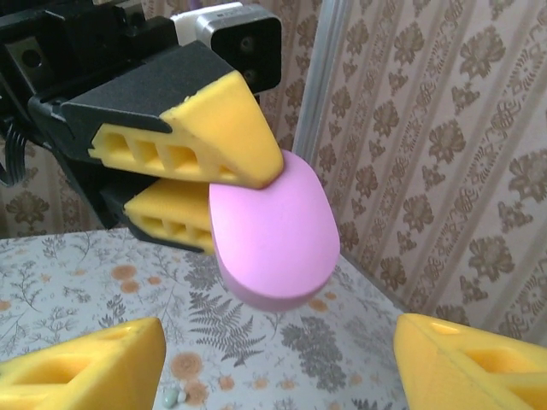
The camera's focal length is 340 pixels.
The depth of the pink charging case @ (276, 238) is 102 mm.
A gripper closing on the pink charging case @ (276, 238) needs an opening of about 41 mm.
